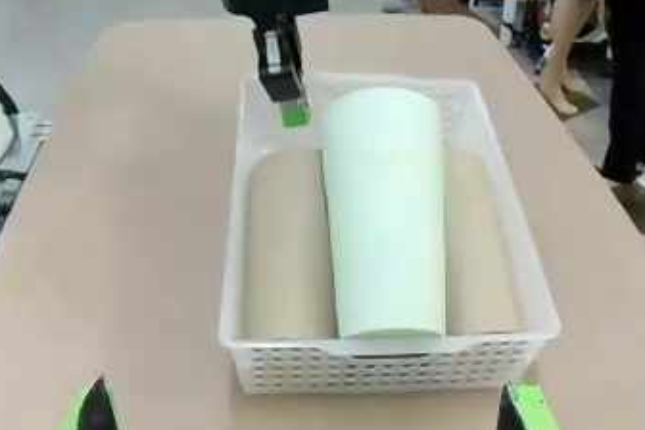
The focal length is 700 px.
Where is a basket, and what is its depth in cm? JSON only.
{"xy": [457, 361], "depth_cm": 42.9}
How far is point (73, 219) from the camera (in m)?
0.618
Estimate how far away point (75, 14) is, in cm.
332.2
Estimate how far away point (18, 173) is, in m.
0.897
